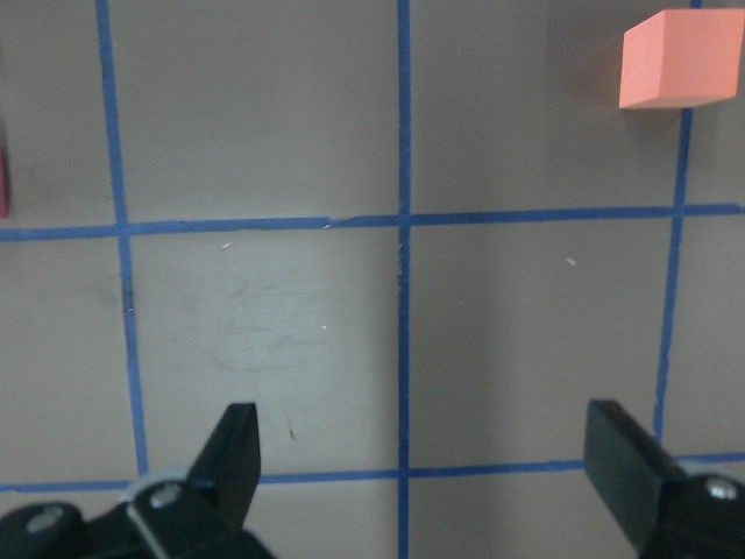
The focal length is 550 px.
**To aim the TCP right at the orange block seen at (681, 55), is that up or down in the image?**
up

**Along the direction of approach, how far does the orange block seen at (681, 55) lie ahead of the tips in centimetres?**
27.9

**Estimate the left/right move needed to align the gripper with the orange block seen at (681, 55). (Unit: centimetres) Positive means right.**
20.2

